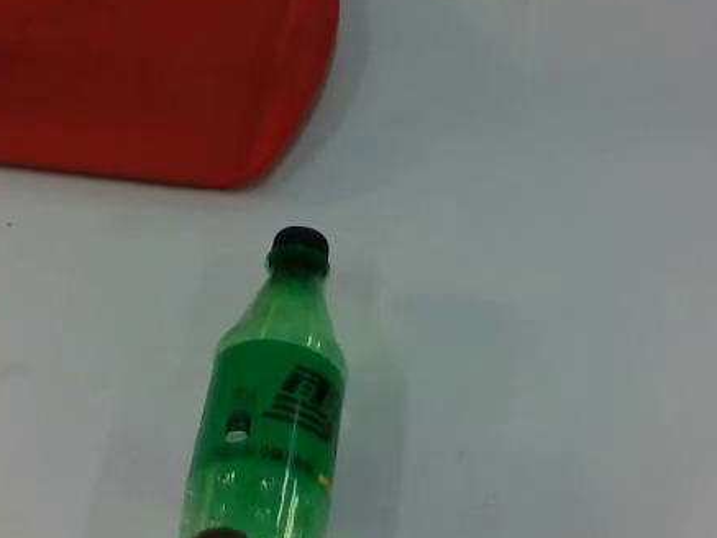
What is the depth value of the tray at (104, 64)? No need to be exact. About 631 mm
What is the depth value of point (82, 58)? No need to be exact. About 634 mm
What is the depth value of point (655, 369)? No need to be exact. About 499 mm
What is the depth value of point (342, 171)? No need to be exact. About 582 mm
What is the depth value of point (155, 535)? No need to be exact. About 427 mm
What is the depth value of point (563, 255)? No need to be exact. About 547 mm
